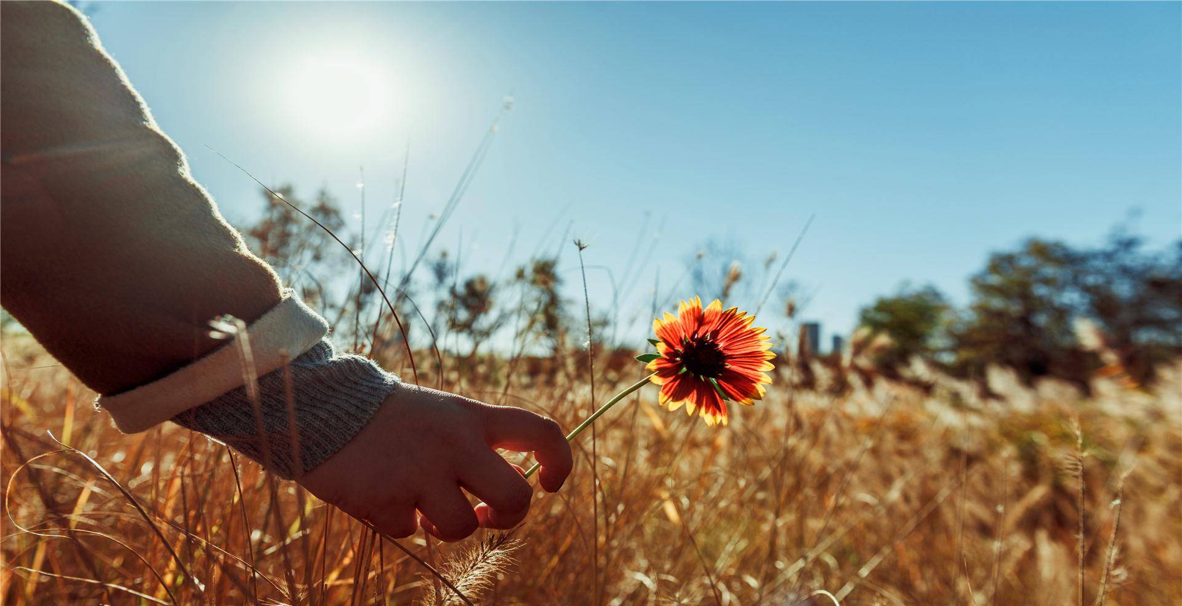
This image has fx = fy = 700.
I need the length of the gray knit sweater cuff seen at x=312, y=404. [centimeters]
Roughly 9.4 centimeters at its longest.

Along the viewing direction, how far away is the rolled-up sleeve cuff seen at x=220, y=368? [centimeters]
It's 28.0 centimeters away.

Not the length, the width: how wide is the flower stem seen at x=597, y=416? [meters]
Best guess: 0.003 meters.

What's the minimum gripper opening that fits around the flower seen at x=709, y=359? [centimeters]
Close to 5.5 centimeters.

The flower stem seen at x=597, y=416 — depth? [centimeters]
Roughly 26.8 centimeters from the viewpoint.

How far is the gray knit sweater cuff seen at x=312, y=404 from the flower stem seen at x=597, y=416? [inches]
Best guess: 4.7 inches.

